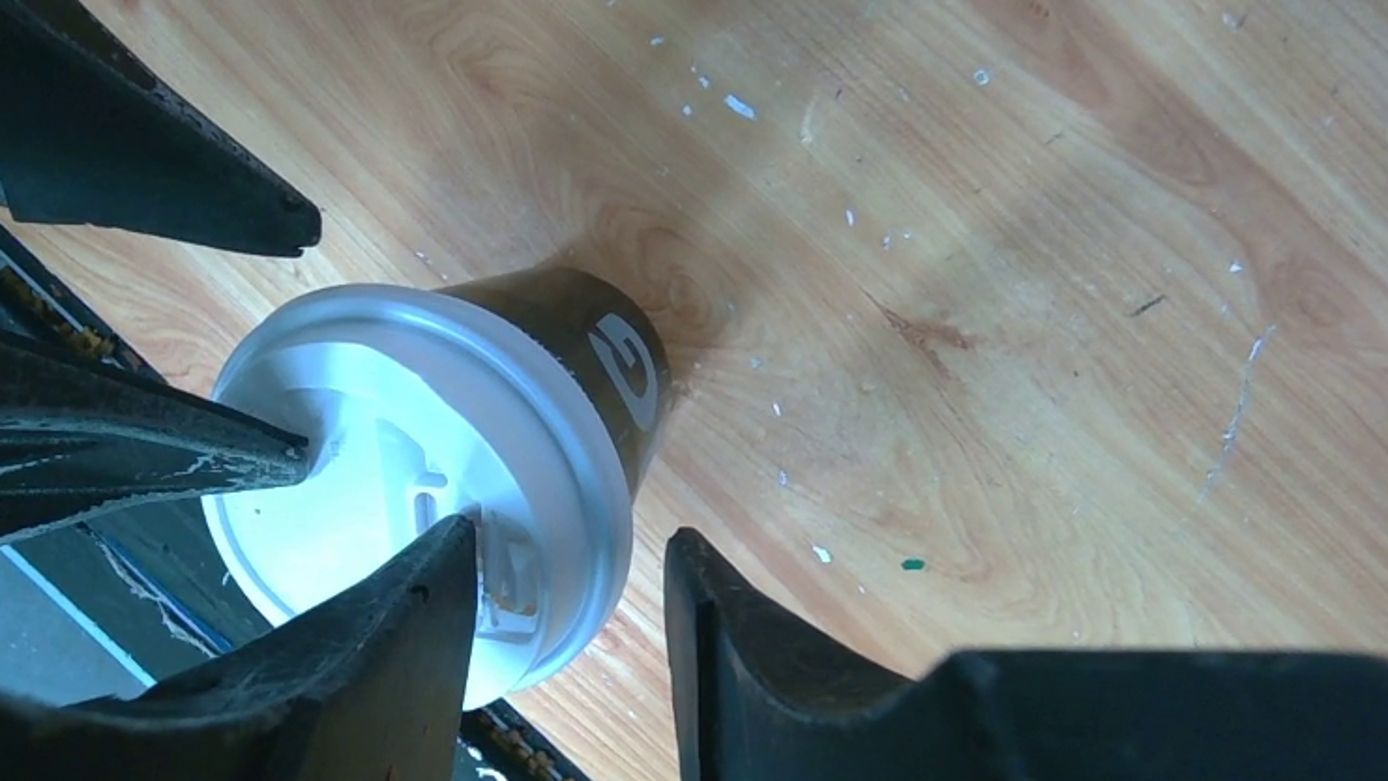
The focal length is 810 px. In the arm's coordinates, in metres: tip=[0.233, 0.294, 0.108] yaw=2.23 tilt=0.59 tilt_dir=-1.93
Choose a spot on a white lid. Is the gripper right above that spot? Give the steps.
White lid: pixel (441, 418)
Where the gripper would land: (568, 534)
Offset right in the picture ≈ -0.019 m
Offset up in the picture ≈ 0.025 m
Picture right, in the arm's axes = (cos(yaw), sin(yaw)) = (cos(2.23), sin(2.23)) = (-0.612, 0.790)
Picture up, in the arm's axes = (-sin(yaw), cos(yaw)) = (-0.790, -0.612)
Move = offset right × picture right + offset up × picture up = -0.019 × (-0.612, 0.790) + 0.025 × (-0.790, -0.612) = (-0.008, -0.030) m
Goal = tip + move = (0.233, 0.294) + (-0.008, -0.030) = (0.225, 0.264) m
Length of the move = √((-0.008)² + (-0.030)²) = 0.031 m
Lined up (within 0.02 m)? 0.031 ≥ 0.02, so no
